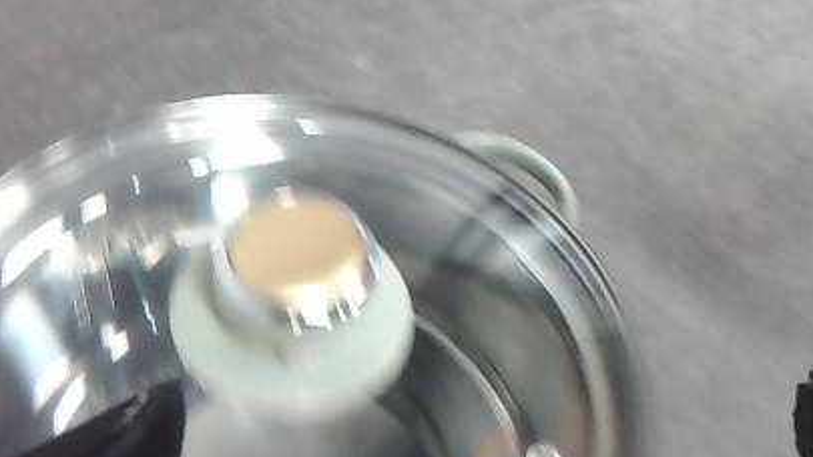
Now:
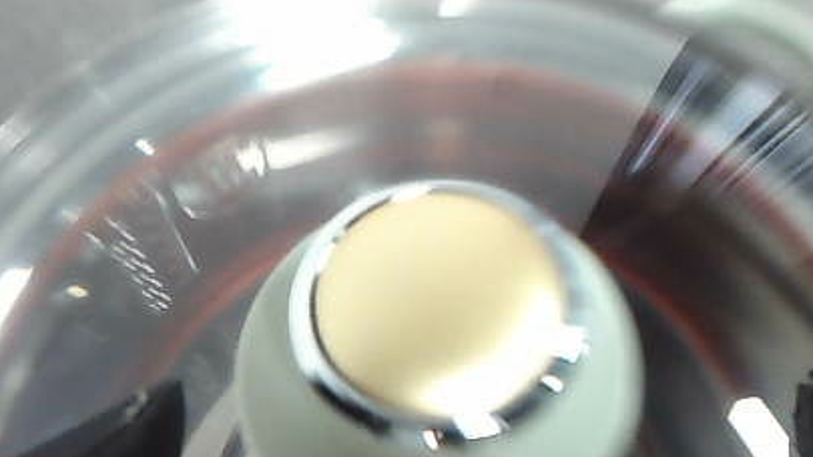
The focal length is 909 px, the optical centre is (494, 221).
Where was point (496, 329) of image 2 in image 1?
[331, 265]
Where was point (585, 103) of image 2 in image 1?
[401, 196]
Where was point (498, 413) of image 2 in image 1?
[329, 312]
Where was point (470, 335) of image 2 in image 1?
[316, 267]
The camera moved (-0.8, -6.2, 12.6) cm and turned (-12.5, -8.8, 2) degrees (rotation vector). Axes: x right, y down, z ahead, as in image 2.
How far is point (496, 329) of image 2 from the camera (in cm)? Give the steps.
Match in image 1: (331, 265)
Lens distortion: small
Without the rotation = (331, 265) rotated by (12.5, 8.8, -2) degrees = (470, 69)
Disparity in y = 69 - 329 = -260 px
Pixels from centre = 69 - 221 = -152 px
Depth = (focal length · move down - pixels from centre · move ahead) / disparity = (909 · (-6.2) - (-152) · 12.6) / (-260) = (-5635.8 - (-1915.2)) / (-260) = -3720.6 / (-260) = 14.3 cm
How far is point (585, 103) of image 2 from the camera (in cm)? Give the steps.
Match in image 1: (401, 196)
Lens distortion: small
Without the rotation = (401, 196) rotated by (12.5, 8.8, -2) degrees = (536, -6)
Disparity in y = -6 - 103 = -109 px
Pixels from centre = -6 - 221 = -227 px
Depth = (focal length · move down - pixels from centre · move ahead) / disparity = (909 · (-6.2) - (-227) · 12.6) / (-109) = (-5635.8 - (-2860.2)) / (-109) = -2775.6 / (-109) = 25.5 cm
